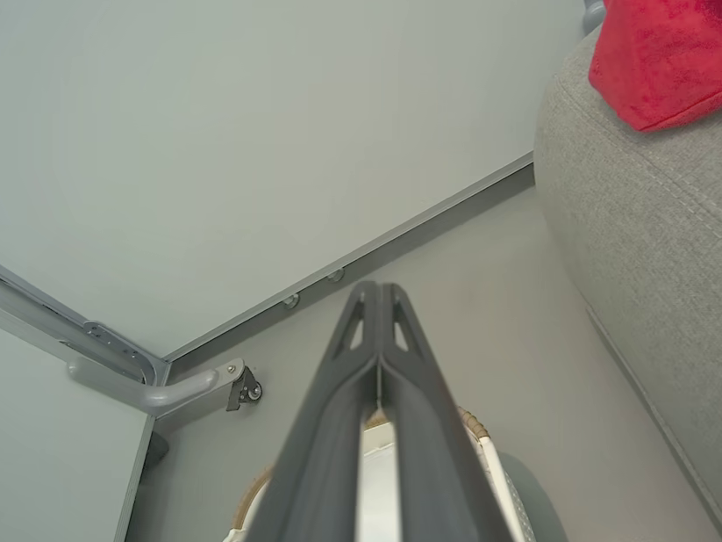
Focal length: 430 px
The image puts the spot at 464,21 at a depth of 54 centimetres.
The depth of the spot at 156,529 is 74 centimetres.
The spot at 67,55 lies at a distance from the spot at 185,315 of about 48 centimetres.
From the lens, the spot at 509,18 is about 54 centimetres away.
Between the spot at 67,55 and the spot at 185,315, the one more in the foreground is the spot at 67,55.
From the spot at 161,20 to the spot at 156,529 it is 79 centimetres.
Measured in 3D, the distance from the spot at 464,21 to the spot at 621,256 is 42 centimetres.
